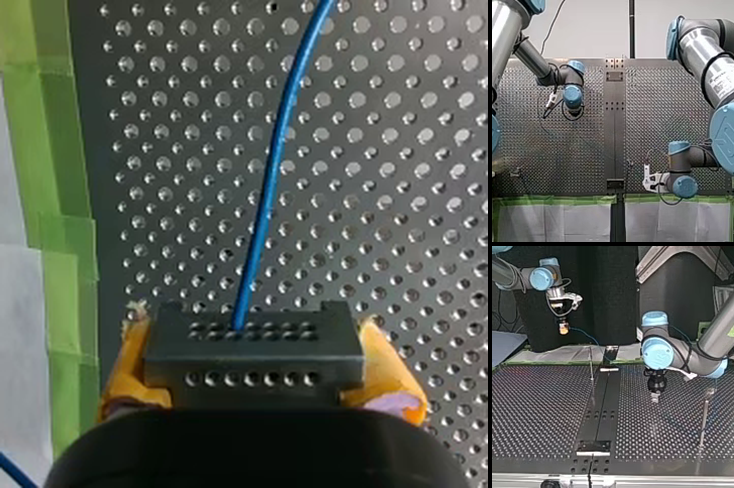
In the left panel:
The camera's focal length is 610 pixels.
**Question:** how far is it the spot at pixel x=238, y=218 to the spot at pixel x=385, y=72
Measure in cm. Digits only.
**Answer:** 12.5

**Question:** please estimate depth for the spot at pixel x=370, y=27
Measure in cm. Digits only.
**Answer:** 34.5

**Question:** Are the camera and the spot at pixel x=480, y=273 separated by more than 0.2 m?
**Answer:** yep

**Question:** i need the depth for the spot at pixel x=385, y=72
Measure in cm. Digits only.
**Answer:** 35.0

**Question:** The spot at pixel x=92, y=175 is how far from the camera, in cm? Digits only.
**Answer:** 40.6

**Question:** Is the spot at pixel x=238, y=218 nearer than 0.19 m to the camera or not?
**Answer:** nope

